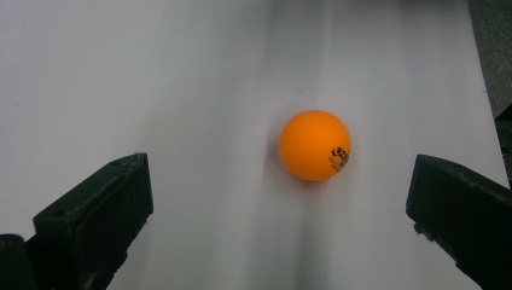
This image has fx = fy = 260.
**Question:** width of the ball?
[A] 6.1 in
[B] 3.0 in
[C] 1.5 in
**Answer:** C

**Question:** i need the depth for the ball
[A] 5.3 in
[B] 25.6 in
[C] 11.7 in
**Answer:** A

